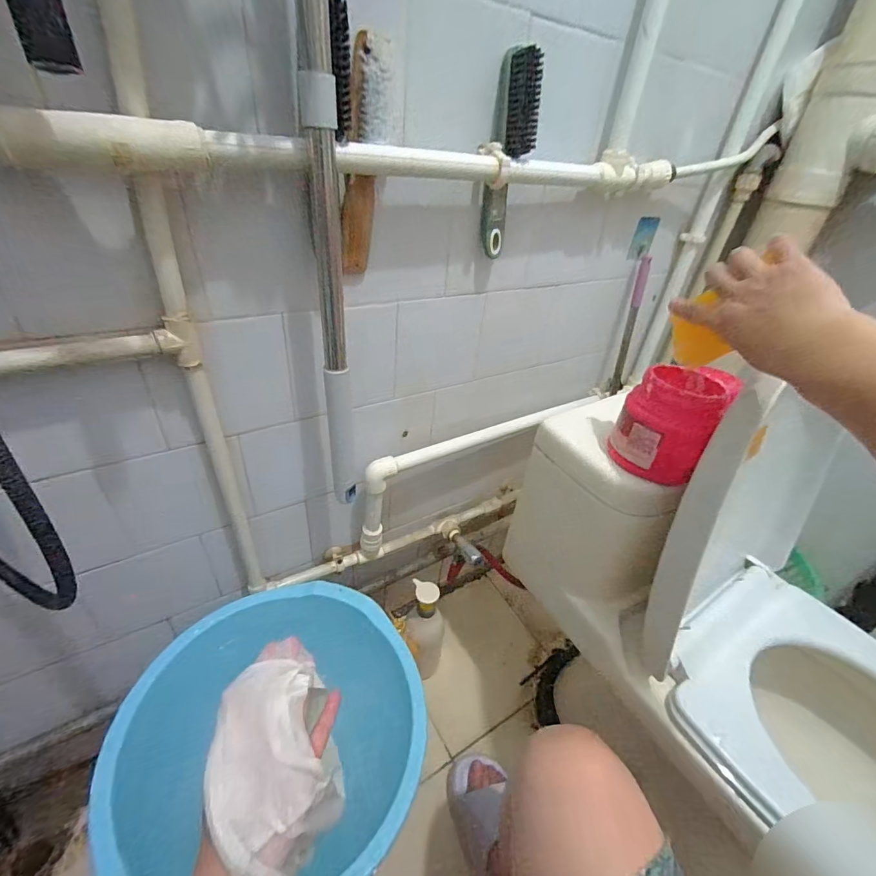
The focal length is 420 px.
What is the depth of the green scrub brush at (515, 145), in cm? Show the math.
Opposite edges: (527, 44), (496, 258)
True size parallel to the image plane ≈ 26.7 cm
Size in pixels = √((527 - 496)² + (258 - 44)²) = 216 px
Distance from the camera = focal length × true size / size in pixels = 420 × 26.7 / 216 = 51.9 cm
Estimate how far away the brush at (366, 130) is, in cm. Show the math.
Opposite edges: (375, 33), (358, 276)
True size parallel to the image plane ≈ 25.4 cm
Size in pixels = √((375 - 358)² + (276 - 33)²) = 244 px
Distance from the camera = focal length × true size / size in pixels = 420 × 25.4 / 244 = 43.7 cm
